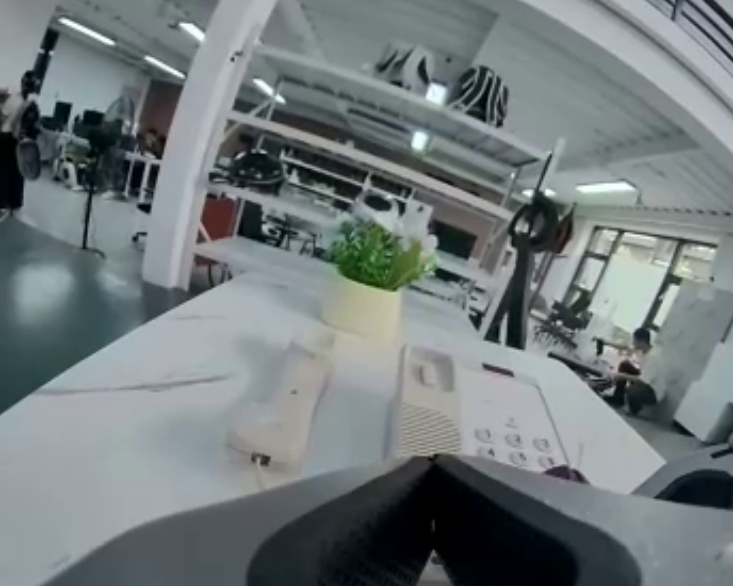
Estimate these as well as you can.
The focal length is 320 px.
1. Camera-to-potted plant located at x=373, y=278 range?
About 48 centimetres.
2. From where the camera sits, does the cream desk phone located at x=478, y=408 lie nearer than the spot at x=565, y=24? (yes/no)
Yes.
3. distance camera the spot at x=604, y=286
About 388 centimetres.
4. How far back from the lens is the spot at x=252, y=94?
About 538 centimetres.
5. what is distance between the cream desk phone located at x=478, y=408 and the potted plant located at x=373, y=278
About 27 centimetres.
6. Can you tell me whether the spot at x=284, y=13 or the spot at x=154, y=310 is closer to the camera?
The spot at x=154, y=310.
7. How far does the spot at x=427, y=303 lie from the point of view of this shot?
About 238 centimetres.
